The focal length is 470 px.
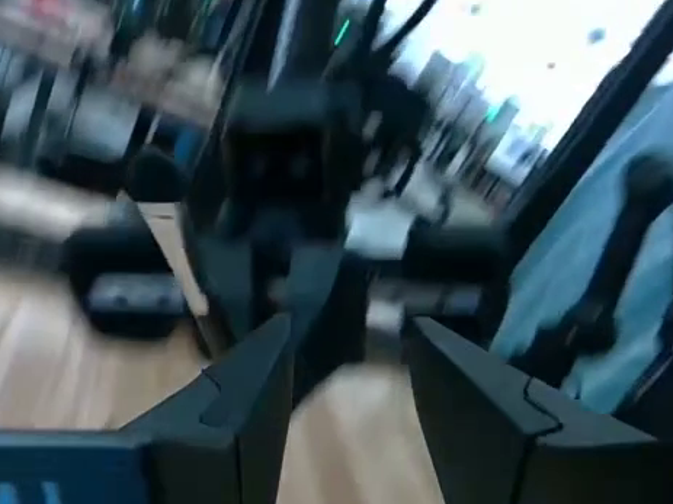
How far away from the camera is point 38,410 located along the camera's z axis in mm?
327

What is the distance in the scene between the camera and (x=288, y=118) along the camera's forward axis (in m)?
0.195

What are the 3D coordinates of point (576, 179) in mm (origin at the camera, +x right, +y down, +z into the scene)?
(275, -83, 550)

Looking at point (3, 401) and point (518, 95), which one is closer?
point (3, 401)

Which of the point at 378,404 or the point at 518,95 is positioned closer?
the point at 378,404

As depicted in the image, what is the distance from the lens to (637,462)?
1.72 inches

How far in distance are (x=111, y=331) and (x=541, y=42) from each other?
4.956 m

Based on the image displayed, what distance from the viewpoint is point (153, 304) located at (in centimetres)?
21.6

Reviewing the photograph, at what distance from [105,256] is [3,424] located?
0.195 meters

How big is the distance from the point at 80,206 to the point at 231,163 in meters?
0.474

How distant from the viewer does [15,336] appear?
0.372 metres

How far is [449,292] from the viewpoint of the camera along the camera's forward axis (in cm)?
21.1

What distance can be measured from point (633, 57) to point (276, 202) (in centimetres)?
48.4

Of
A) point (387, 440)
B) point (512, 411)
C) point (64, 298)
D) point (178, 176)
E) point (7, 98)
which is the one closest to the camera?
point (512, 411)

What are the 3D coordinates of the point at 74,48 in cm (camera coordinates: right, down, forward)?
(-72.7, -56.6, 127.5)

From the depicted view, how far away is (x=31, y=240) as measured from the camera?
18.84 inches

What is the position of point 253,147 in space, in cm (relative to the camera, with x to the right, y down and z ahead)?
(-3.6, -4.5, 20.2)

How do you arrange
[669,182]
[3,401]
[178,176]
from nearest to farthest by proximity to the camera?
[178,176] → [3,401] → [669,182]

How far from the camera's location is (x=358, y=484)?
423 millimetres

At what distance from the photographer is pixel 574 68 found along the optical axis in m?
4.348

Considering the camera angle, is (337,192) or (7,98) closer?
(337,192)

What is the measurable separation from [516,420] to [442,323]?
0.152 m

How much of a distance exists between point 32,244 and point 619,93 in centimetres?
64.4
